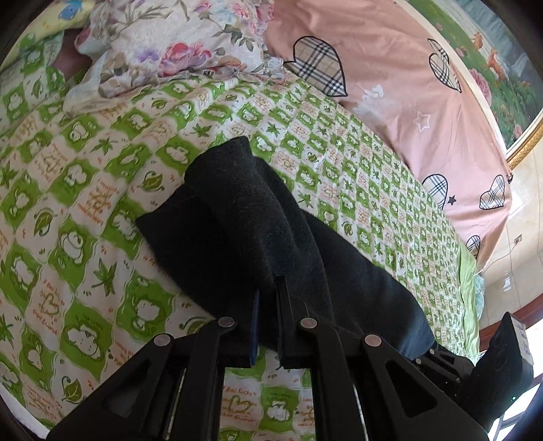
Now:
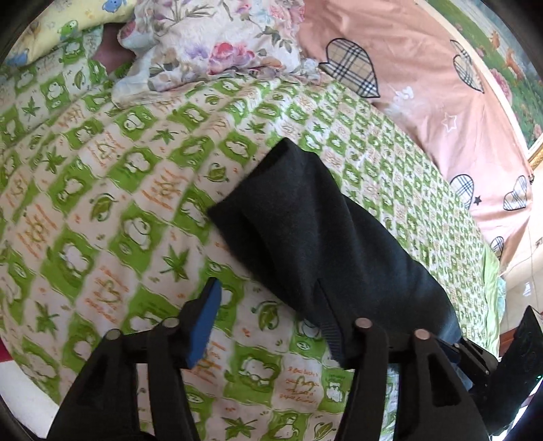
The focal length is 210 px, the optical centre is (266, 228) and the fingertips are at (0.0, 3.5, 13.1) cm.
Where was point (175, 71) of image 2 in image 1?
[124, 75]
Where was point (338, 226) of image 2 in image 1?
[280, 230]
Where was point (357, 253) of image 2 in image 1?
[303, 260]
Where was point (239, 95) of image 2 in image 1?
[187, 97]
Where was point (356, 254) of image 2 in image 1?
[302, 261]
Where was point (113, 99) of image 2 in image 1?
[64, 108]
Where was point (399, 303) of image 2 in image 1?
[360, 310]
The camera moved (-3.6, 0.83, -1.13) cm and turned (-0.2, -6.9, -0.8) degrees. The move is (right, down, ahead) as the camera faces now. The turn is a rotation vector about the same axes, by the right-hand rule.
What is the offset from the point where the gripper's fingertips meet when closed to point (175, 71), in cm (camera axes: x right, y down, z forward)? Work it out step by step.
Match in image 1: (124, 75)
Lens distortion: too large to triangulate
Estimated depth ≈ 18.9 cm
Right of the camera ≈ -11.5 cm
Down from the camera ≈ -19.8 cm
Offset = (right, down, depth) − fingertips = (-11.5, -19.8, 18.9) − (0.0, 3.5, 13.1) = (-11.5, -23.3, 5.8) cm
Is that point where the fingertips would close? no
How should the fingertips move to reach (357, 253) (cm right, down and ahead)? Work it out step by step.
Match in image 1: (303, 260)
Lens distortion: too large to triangulate
Estimated depth ≈ 17.9 cm
Right of the camera ≈ 8.3 cm
Down from the camera ≈ 2.3 cm
Offset = (right, down, depth) − fingertips = (8.3, 2.3, 17.9) − (0.0, 3.5, 13.1) = (8.3, -1.2, 4.8) cm
Is that point where the fingertips would close? no
